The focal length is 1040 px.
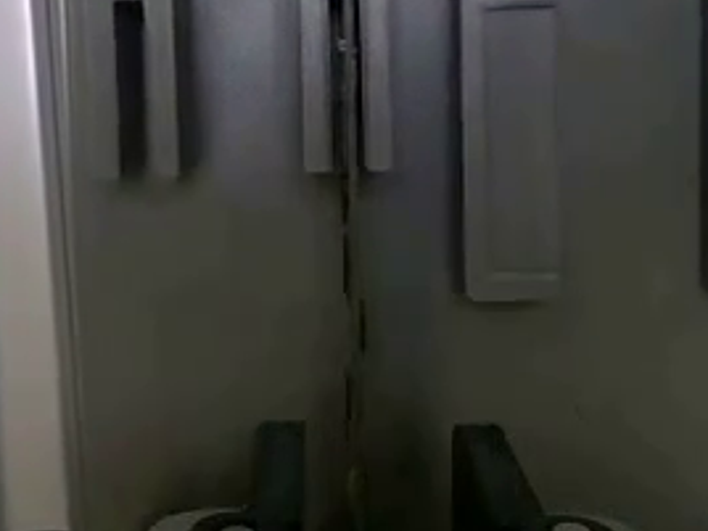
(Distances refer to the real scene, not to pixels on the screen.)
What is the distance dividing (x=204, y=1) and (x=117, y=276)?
5.5 cm

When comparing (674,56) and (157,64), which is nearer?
(157,64)

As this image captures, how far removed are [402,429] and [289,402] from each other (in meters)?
0.023

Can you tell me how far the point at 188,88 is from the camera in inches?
7.37

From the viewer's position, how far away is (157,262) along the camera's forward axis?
200mm

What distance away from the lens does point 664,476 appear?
8.31 inches

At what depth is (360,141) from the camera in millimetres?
177

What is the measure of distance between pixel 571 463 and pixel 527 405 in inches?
0.57

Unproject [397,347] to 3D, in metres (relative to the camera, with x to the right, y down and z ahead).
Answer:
(0.008, 0.015, 0.204)

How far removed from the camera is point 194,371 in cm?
20.4

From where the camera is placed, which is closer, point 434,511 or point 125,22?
point 125,22

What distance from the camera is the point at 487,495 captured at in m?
0.130

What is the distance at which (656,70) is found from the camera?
0.195 metres

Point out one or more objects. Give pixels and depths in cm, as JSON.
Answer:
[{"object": "slotted post", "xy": [344, 75], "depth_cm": 17.6}, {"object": "grey plate", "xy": [619, 416], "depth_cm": 20.8}]

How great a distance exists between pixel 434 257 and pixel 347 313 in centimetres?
2.0

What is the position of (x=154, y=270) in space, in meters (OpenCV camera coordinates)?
(-0.038, 0.001, 0.200)

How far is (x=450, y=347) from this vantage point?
20.4 centimetres

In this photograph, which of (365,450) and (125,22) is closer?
(125,22)
